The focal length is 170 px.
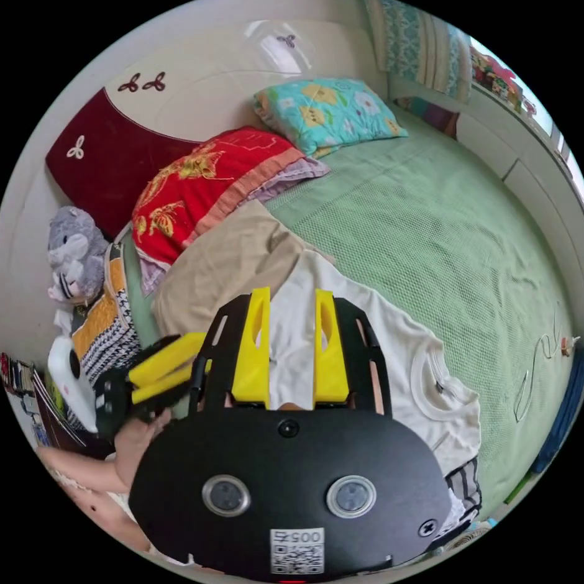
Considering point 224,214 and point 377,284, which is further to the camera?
point 224,214

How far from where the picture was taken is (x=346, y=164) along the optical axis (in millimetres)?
407

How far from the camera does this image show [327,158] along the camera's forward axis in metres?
0.426

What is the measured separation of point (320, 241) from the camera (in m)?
0.339

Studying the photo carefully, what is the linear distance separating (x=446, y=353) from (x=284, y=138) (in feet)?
2.092

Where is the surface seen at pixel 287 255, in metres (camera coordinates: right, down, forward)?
(-0.007, -0.059, 0.279)

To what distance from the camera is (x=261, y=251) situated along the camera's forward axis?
29.5cm

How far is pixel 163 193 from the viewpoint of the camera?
1.076 ft

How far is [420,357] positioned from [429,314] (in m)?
0.078

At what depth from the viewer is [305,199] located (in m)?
0.383

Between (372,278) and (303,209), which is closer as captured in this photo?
(372,278)

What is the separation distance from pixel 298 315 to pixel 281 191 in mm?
325

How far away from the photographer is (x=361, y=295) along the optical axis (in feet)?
0.931

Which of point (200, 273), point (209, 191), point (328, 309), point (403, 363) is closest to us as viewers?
point (328, 309)

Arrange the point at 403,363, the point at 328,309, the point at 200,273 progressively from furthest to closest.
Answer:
the point at 200,273
the point at 403,363
the point at 328,309

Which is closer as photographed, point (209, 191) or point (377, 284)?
point (377, 284)

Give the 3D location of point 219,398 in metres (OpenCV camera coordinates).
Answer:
(-0.028, 0.040, 0.056)

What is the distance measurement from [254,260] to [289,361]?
179 mm

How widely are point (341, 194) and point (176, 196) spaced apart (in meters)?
0.403

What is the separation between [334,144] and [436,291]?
0.483m

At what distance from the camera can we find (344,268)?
31.1cm

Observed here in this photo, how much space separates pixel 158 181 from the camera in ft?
1.090

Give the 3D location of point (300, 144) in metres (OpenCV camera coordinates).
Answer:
(0.021, -0.394, 0.367)
